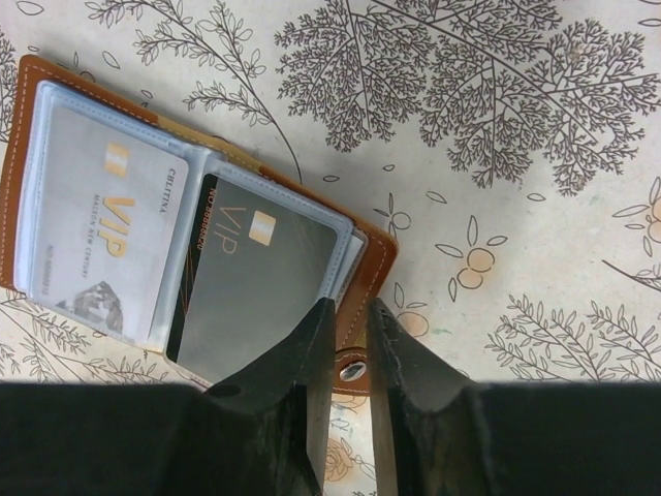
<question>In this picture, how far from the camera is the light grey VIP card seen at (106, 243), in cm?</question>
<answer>18.2 cm</answer>
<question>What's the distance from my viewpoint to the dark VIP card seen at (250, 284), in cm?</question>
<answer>16.7 cm</answer>
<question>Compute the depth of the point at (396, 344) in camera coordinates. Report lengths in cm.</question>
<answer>9.9 cm</answer>
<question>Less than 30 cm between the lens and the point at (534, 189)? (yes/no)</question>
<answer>Yes</answer>
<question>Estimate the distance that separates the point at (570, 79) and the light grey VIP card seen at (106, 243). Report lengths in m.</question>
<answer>0.177 m</answer>
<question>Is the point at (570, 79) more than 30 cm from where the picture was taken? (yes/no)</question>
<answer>No</answer>
